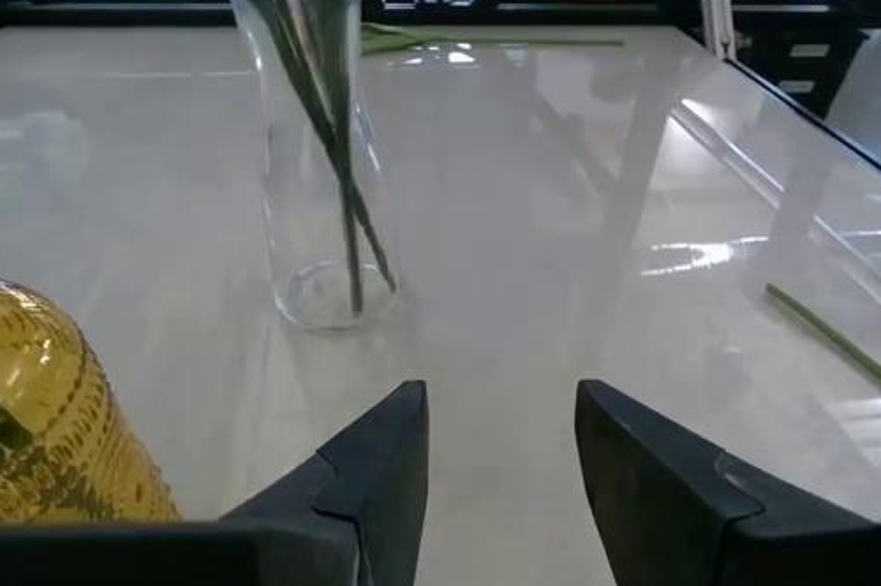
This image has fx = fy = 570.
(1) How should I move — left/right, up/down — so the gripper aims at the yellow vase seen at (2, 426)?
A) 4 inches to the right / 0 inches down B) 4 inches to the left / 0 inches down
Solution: B
